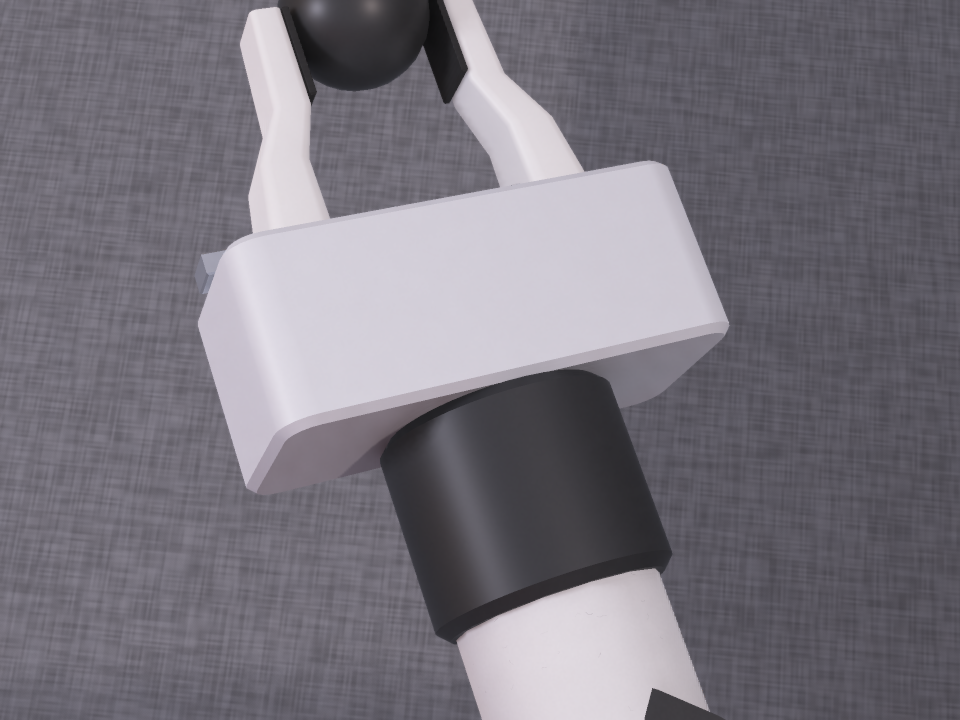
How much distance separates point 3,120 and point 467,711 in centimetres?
65.3

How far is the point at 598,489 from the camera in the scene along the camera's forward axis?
387 millimetres

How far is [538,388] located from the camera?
15.41 inches

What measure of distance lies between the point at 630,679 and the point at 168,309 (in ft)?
3.486

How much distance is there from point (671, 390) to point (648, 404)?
0.023 meters

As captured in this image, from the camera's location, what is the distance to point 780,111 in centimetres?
145.9

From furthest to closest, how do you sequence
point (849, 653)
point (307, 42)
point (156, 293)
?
point (156, 293)
point (849, 653)
point (307, 42)

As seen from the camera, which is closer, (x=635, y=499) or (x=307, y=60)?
(x=635, y=499)

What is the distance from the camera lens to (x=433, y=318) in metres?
0.392

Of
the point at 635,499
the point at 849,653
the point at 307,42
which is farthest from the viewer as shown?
the point at 849,653

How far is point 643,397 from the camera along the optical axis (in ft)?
1.503

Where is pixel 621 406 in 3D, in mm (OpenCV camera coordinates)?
(39, 13, 460)

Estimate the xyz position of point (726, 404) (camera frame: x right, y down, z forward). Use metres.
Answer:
(0.203, 0.037, 1.366)

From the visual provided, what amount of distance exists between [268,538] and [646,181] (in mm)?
944

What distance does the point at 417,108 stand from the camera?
145.7cm

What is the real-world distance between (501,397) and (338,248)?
0.171ft

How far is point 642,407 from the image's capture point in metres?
1.365

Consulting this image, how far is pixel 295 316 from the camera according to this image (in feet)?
1.253

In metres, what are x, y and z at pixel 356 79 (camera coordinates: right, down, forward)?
(-0.033, -0.075, 0.444)

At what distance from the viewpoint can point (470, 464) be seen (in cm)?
38.7

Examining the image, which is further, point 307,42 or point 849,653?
point 849,653

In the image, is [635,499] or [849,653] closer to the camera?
[635,499]

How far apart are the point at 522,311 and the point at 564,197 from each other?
0.113ft
